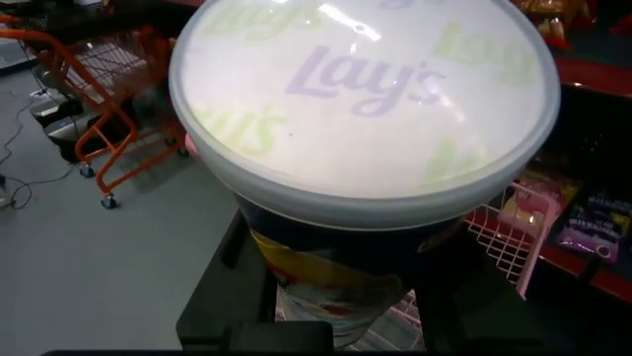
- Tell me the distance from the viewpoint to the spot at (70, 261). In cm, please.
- Approx. 154.2 centimeters
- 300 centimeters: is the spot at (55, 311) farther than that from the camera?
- No
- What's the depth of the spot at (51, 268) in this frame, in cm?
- Approx. 153.0 centimeters
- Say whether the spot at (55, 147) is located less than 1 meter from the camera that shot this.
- No
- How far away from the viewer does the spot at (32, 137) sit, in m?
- Approx. 2.423 meters
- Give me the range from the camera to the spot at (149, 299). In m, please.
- Approx. 1.329 meters
